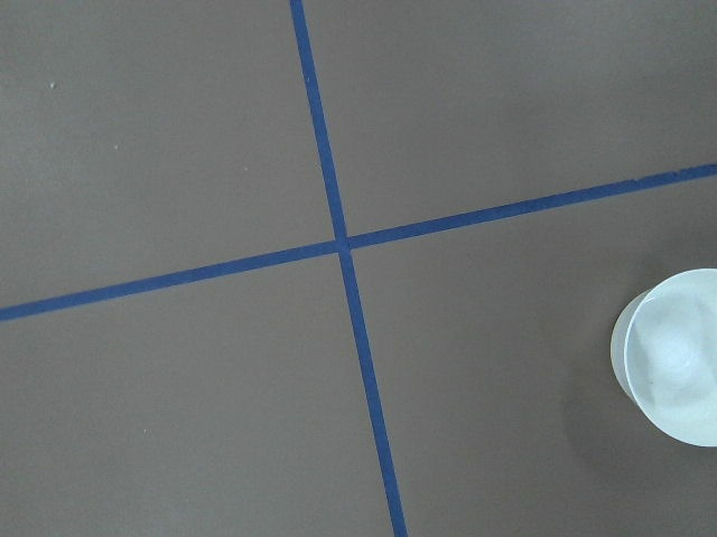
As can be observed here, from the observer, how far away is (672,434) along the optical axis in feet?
1.256

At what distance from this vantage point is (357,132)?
0.410m

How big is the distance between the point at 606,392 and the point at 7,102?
523 millimetres

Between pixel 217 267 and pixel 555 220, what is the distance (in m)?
0.265

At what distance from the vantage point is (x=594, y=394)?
39.9 centimetres

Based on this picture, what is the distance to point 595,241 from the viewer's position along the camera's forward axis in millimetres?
405

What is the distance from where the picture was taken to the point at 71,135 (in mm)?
411

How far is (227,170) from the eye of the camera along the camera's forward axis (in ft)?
1.343

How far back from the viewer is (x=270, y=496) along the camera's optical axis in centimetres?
39.7

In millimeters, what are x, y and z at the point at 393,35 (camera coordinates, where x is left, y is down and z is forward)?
(-28, -188, 413)

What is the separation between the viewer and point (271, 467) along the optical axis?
398 millimetres

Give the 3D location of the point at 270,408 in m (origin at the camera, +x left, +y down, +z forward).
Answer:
(0.068, 0.106, 0.400)

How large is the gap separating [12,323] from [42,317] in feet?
0.077

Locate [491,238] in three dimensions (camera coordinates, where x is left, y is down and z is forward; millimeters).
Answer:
(-103, -26, 405)

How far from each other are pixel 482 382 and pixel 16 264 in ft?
1.228

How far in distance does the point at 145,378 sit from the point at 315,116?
243mm

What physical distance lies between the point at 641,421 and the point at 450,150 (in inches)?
10.04

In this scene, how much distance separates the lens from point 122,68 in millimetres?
413
